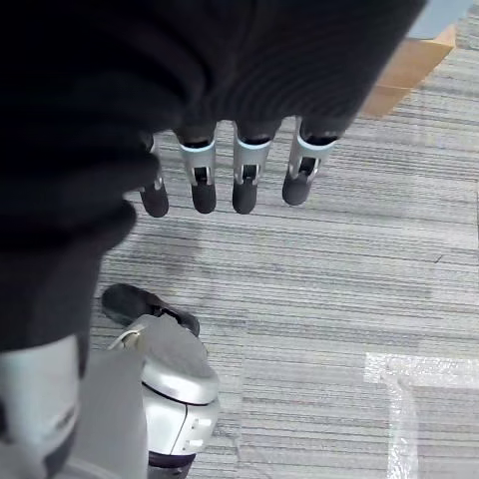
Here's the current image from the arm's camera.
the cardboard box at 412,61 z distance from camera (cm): 53
